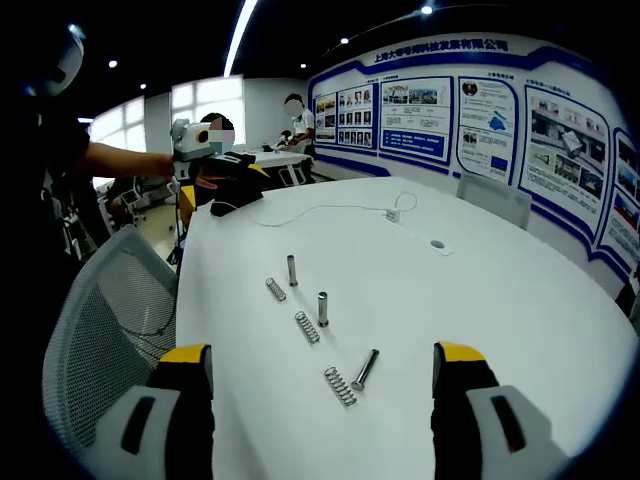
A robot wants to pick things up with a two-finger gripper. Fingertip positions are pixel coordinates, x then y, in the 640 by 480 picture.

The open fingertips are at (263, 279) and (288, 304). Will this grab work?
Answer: Yes

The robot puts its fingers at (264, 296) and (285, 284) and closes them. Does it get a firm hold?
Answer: No

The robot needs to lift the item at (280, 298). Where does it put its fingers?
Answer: [[264, 278], [288, 304]]

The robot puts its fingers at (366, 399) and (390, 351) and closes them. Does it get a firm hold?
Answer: No

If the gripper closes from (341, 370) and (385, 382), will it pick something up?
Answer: Yes

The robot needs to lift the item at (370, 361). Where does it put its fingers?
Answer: [[354, 365], [379, 373]]

